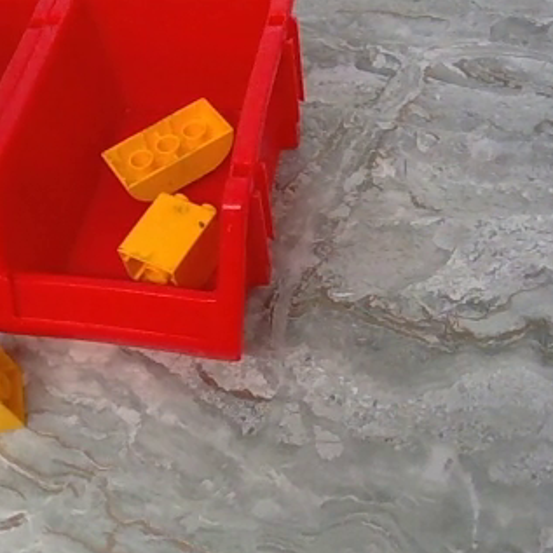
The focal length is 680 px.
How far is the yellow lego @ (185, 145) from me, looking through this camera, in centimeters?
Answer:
~35.3 centimeters
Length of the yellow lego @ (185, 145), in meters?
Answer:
~0.063 meters
